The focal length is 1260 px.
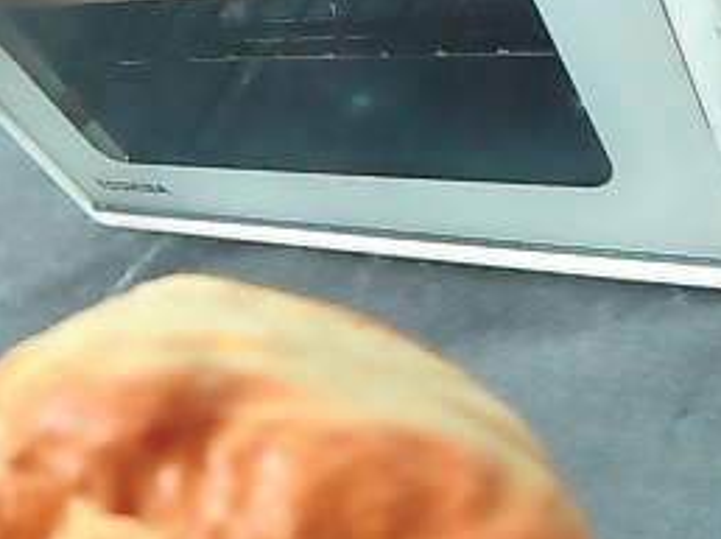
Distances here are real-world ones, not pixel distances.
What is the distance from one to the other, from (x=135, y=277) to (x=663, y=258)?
255mm

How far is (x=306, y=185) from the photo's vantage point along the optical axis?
1.520ft

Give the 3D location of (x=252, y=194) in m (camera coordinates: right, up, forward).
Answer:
(-0.041, 0.029, 0.485)

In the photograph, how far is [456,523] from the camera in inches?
3.23

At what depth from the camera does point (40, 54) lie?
0.462 meters

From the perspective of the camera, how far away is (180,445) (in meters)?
0.082

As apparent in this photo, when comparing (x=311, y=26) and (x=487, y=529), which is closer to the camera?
(x=487, y=529)

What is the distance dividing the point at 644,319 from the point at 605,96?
112mm

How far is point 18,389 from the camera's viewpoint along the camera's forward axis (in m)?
0.085

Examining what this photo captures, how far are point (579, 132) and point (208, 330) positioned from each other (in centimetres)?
28.4

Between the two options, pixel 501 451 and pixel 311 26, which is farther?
pixel 311 26

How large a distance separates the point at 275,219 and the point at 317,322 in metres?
0.394

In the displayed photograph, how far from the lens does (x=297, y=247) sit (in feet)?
1.726

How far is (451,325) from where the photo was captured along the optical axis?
0.466 m

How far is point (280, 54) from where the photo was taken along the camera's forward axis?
1.306 feet

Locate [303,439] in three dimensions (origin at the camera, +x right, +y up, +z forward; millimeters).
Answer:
(-4, -11, 82)

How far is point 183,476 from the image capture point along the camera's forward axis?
0.267 ft

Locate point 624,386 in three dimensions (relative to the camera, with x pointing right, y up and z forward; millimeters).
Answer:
(86, -39, 419)

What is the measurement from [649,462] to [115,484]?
338mm

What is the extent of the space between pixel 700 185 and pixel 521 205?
0.066 meters
